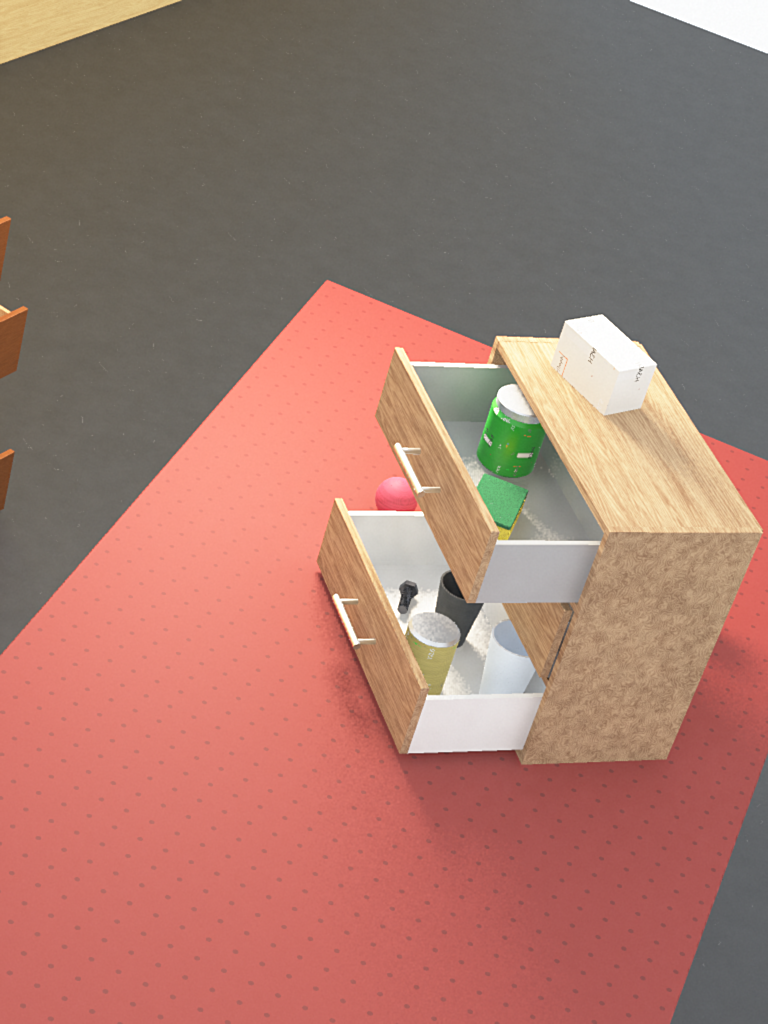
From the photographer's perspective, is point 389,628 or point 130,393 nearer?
point 389,628

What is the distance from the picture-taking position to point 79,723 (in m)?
3.154

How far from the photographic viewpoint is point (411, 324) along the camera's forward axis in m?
4.177

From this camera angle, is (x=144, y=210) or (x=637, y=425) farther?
(x=144, y=210)

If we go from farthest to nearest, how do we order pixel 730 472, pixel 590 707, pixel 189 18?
pixel 189 18, pixel 730 472, pixel 590 707

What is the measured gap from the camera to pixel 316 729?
3261mm

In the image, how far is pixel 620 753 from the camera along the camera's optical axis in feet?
11.010

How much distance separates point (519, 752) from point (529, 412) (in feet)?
1.545

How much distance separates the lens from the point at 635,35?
7676 millimetres

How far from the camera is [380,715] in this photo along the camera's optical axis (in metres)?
3.317

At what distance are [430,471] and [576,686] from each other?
353mm

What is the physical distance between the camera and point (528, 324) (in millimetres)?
6040

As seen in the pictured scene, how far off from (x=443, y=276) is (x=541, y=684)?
2.893m

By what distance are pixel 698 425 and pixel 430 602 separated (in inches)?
96.50

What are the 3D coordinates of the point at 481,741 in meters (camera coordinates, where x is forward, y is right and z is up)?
(3.281, 0.134, -0.315)

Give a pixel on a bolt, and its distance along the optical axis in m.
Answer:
(406, 595), 3.495 m

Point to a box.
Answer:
[603,365]

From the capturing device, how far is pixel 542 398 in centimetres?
329.2

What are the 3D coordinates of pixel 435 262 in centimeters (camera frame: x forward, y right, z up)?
(617.6, 13.3, 64.4)
